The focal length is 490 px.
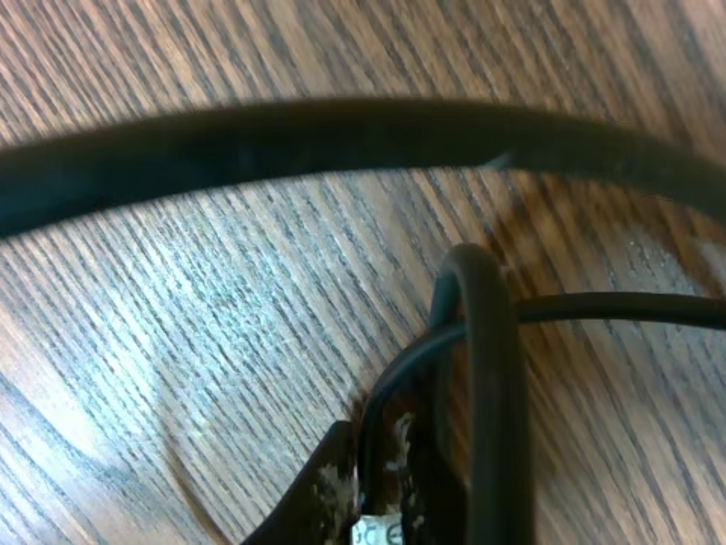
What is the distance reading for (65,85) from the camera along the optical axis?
9.1cm

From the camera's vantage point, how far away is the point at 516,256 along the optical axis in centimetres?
8.1

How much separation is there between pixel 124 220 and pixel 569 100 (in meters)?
0.082

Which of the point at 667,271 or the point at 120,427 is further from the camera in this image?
the point at 120,427

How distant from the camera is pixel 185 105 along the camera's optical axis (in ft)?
0.286

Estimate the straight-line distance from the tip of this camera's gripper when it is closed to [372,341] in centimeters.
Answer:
2.1

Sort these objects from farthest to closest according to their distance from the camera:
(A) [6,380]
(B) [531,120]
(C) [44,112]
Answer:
(A) [6,380]
(C) [44,112]
(B) [531,120]

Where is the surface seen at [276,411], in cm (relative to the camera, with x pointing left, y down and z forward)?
(1.8, 2.8, 10.1)

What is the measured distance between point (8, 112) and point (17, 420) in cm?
7.0

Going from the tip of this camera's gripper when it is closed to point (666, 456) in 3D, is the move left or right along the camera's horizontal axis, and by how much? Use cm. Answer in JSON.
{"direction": "right", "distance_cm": 5.1}

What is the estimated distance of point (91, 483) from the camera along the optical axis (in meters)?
0.119

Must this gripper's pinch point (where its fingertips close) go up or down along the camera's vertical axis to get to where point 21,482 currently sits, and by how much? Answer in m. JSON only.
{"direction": "down", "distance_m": 0.018}

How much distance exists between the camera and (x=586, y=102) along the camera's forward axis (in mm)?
72

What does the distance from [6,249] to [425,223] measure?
0.285ft

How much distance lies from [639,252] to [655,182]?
0.012 metres

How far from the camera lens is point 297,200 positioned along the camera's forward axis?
8.7cm

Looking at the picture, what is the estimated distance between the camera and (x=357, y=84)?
3.13 inches

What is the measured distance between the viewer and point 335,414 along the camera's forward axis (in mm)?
98

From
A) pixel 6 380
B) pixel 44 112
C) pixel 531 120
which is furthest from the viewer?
pixel 6 380

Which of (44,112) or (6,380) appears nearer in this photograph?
(44,112)

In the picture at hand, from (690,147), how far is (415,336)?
53 mm

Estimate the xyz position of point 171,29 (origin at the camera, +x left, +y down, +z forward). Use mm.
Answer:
(32, -41, 84)

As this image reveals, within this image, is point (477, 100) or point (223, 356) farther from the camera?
point (223, 356)

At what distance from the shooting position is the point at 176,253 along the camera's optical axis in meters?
0.095

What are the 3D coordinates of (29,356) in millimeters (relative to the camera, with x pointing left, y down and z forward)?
(74, 19, 111)

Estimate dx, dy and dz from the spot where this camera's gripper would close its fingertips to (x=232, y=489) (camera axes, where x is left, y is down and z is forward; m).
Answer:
(0.032, 0.014, 0.015)
